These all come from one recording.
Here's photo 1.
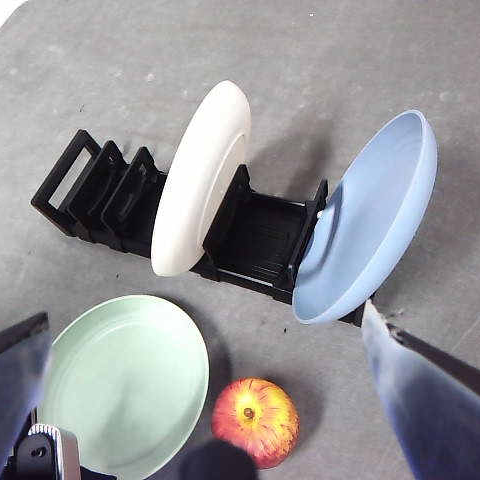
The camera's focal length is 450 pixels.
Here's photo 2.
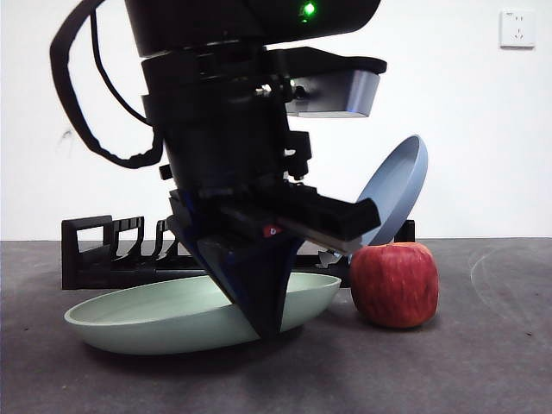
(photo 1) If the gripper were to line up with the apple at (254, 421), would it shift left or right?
Right.
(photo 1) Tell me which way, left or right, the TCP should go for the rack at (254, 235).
Right.
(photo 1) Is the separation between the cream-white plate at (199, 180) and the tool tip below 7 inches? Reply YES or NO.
NO.
